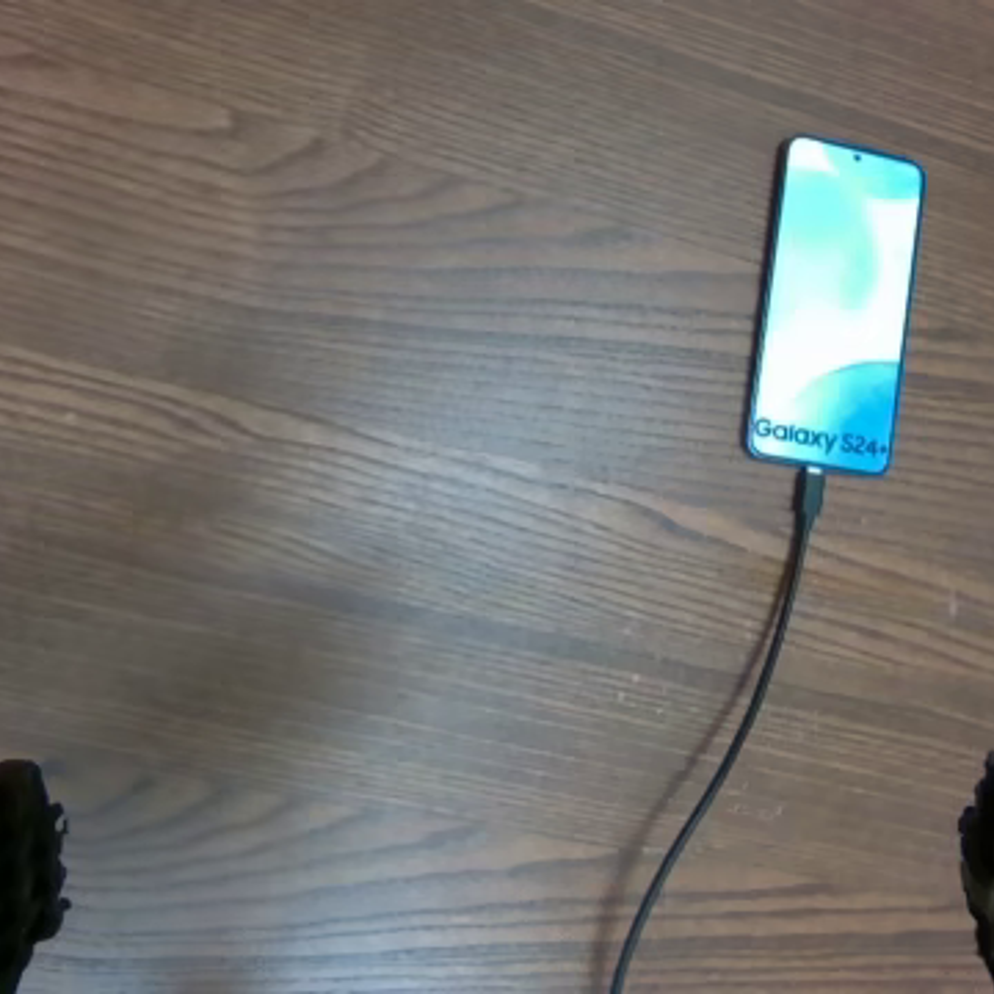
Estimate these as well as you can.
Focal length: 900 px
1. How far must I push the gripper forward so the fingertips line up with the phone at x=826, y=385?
Close to 0.338 meters.
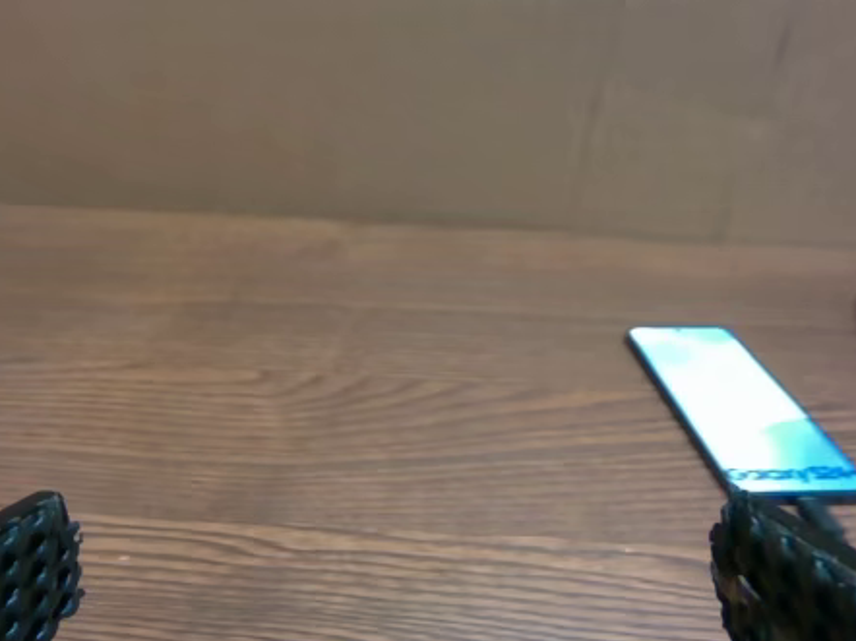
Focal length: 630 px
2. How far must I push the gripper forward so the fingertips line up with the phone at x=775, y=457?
Close to 0.198 meters.
